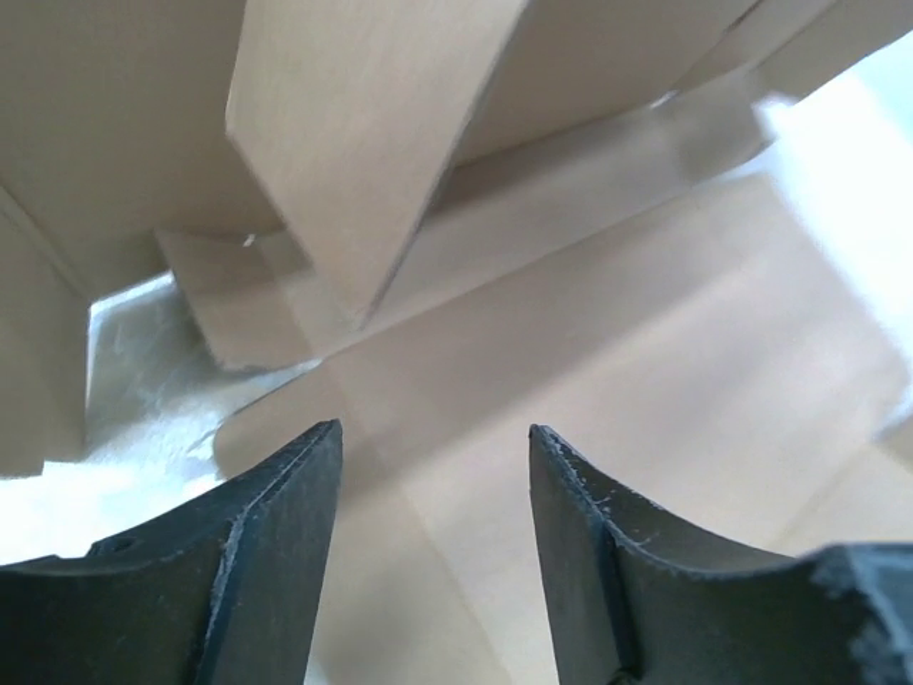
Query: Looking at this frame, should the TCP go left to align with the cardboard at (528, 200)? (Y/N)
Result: N.
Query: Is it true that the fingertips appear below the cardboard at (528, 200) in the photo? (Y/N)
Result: Y.
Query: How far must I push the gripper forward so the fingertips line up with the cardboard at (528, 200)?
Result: Approx. 17.9cm.
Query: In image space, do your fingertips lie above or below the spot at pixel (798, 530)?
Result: Above.
